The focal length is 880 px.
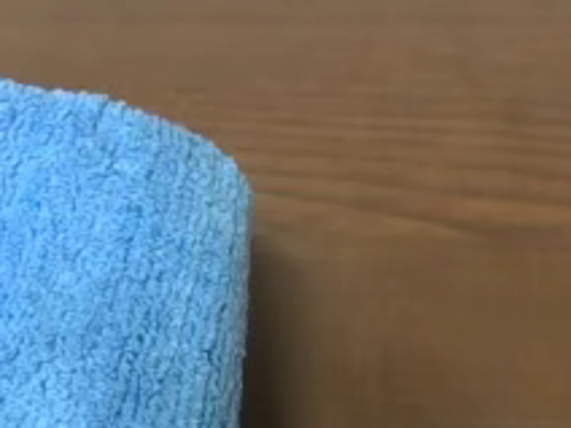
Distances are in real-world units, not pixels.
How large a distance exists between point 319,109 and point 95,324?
0.699 ft

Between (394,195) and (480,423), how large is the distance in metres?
0.104

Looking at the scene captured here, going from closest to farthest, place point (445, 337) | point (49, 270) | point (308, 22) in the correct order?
point (49, 270), point (445, 337), point (308, 22)

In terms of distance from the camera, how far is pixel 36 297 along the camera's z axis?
17.6 cm

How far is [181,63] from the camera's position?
40.1cm

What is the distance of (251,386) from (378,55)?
7.45 inches

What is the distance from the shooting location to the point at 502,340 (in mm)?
275

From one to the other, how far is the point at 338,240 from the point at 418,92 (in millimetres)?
97

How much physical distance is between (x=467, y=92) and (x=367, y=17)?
7.4 centimetres

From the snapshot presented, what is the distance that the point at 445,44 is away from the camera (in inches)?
15.89

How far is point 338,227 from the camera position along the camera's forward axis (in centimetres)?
31.6

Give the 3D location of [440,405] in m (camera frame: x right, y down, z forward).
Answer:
(0.046, 0.057, 0.257)

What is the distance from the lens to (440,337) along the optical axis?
27.7cm

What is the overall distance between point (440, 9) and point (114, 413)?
12.37 inches

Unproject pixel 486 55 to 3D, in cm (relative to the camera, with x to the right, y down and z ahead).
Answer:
(8.8, -6.9, 39.7)

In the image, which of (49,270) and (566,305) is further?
(566,305)

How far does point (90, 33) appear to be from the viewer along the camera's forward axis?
0.424m

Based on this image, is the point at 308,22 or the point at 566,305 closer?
the point at 566,305

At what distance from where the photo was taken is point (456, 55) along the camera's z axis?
39.8 centimetres

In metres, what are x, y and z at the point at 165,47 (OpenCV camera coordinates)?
(-0.055, -0.076, 0.411)

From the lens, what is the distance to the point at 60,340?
171mm

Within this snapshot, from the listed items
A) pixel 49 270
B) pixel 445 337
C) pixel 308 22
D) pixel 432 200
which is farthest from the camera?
pixel 308 22
